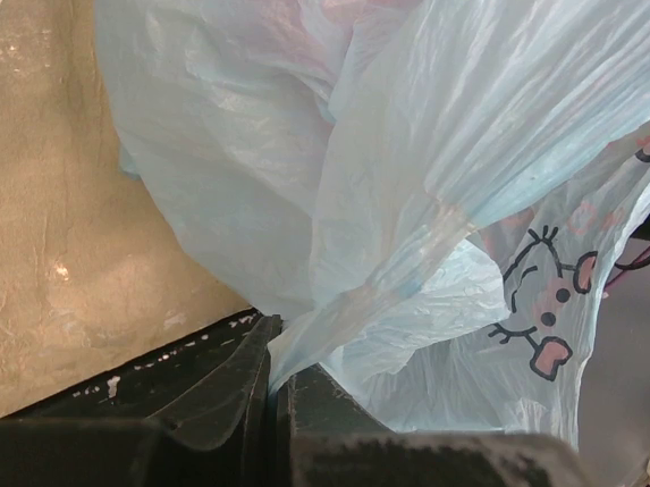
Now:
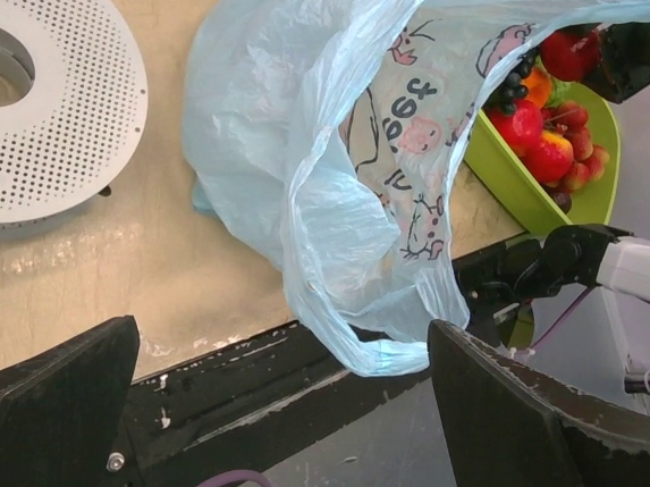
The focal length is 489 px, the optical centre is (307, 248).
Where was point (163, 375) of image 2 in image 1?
[113, 377]
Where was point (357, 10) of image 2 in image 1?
out of view
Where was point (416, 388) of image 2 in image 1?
hidden
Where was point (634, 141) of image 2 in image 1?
out of view
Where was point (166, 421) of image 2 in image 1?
hidden
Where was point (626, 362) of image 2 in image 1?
out of view
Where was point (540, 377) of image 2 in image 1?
on the gripper
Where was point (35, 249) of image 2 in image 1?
out of view
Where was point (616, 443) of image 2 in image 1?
on the gripper
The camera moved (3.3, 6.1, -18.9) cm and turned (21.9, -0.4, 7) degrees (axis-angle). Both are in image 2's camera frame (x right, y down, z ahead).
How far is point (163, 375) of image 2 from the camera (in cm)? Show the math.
Match in image 1: (113, 377)
Lens distortion: small
With the camera's turn undone = (113, 377) rotated by (-21.9, 0.4, -7) degrees = (109, 641)
Shift in y = 641 - 375 = 266 px
Pixels from centre = 641 - 248 = 393 px
Depth = (focal length · move down - pixels from centre · move ahead) / shift = (489 · 6.1 - 393 · (-18.9)) / 266 = (2982.9 - (-7427.7)) / 266 = 10410.6 / 266 = 39.1 cm
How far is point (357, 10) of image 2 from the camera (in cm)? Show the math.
Match in image 1: out of view, so can't triangulate
Estimated depth ≈ 29.1 cm
